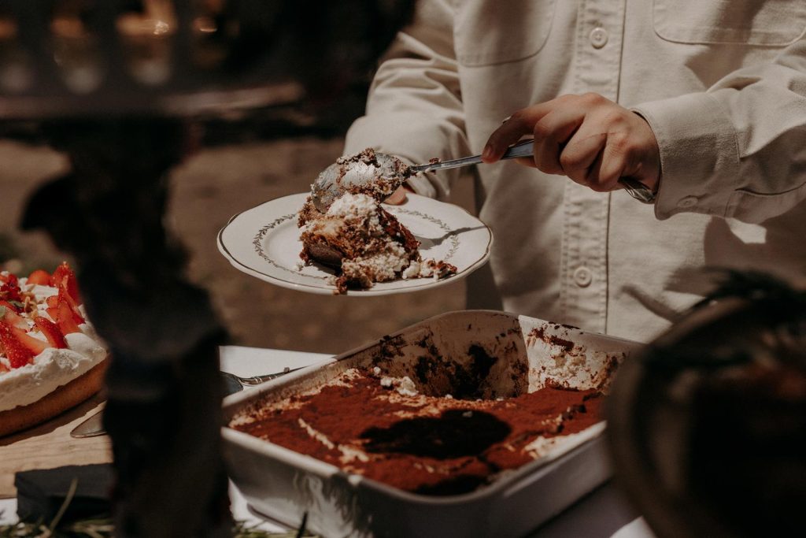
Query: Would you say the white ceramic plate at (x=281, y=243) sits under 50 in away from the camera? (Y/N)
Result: Y
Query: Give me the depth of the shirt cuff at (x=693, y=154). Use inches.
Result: 29.9 in
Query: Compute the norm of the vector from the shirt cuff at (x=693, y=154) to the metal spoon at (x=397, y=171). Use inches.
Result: 8.4 in
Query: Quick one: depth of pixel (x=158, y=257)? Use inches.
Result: 18.7 in
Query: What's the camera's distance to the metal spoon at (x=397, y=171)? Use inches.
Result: 31.1 in
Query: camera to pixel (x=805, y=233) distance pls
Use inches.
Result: 33.3 in
